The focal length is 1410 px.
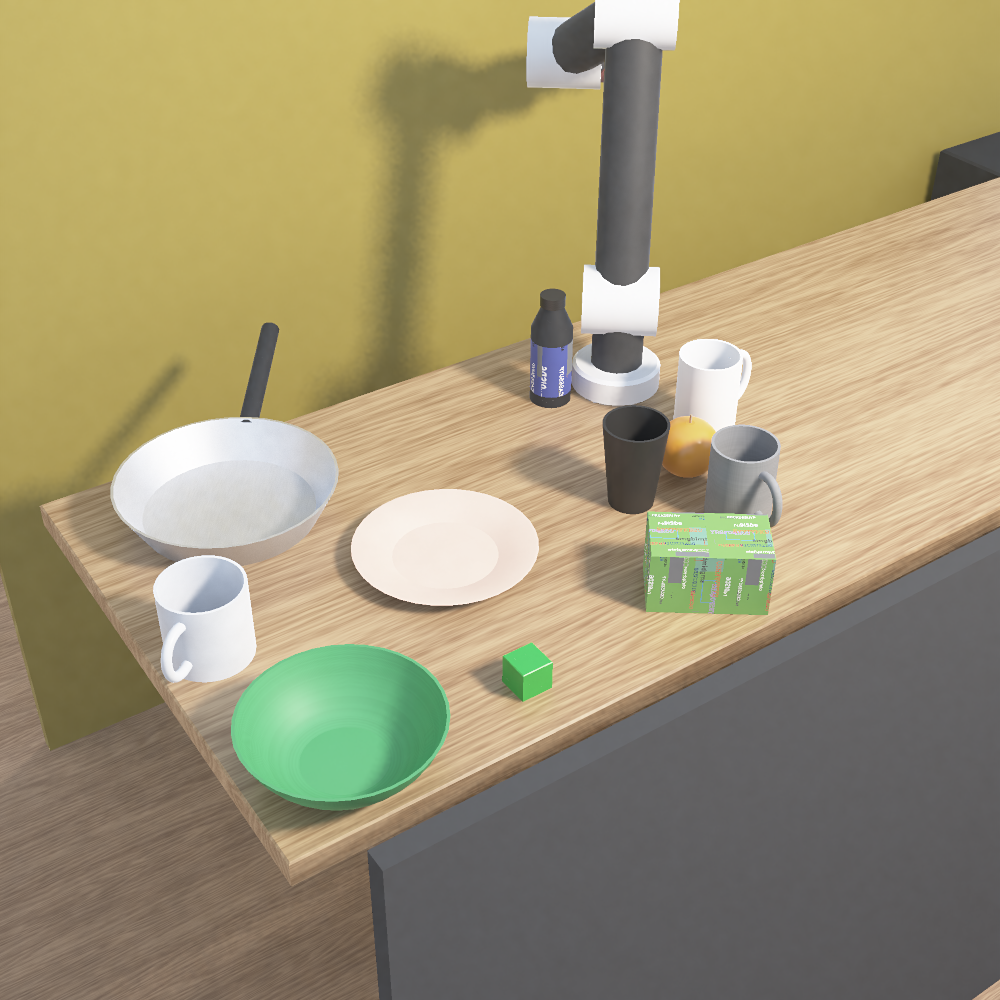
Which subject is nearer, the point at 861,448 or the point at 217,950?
the point at 861,448

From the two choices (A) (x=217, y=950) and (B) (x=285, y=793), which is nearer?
(B) (x=285, y=793)

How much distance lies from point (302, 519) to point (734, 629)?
0.473 meters

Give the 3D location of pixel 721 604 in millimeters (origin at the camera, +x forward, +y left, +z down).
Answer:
(1388, -218, 103)

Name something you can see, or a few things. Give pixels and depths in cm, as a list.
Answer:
- plate (444, 547): 147.3 cm

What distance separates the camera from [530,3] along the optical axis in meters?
1.895

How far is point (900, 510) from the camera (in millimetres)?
1534

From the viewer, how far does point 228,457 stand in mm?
1599

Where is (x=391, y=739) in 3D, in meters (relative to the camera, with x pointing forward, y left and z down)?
(1.251, 0.096, 0.213)

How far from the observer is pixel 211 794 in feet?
6.578

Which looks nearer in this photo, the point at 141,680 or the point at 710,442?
the point at 710,442

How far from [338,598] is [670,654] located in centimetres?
33.5

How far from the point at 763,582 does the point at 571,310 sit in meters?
0.950

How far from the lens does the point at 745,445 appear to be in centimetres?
151.6

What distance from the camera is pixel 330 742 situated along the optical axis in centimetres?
125.0

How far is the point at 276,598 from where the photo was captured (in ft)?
4.636

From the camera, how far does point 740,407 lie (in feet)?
5.576

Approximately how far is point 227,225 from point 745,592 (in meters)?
0.849
